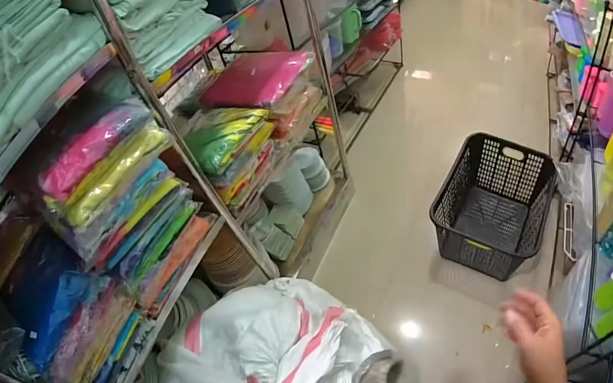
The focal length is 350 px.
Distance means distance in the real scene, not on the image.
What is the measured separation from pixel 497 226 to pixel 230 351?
4.197 feet

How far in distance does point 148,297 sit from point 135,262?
4.44 inches

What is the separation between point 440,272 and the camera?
1487mm

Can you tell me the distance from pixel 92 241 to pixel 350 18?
1692mm

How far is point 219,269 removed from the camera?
50.45 inches

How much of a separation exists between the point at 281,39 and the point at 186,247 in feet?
3.20

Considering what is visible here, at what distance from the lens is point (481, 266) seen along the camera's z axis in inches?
49.52

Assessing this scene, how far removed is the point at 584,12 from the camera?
3.716ft

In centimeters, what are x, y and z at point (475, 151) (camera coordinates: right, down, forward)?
(76.9, -20.0, 148.2)

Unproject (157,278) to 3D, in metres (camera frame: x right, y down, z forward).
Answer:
(-0.356, 0.190, 0.752)

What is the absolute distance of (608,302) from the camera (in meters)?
0.58

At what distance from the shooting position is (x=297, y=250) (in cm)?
151.1

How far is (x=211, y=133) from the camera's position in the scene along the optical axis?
2.952ft

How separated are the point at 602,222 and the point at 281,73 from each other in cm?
104.5

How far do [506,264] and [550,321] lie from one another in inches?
38.85

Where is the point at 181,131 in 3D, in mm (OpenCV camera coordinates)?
(-375, -182, 992)

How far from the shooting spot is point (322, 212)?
5.200ft

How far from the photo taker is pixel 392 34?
6.778ft
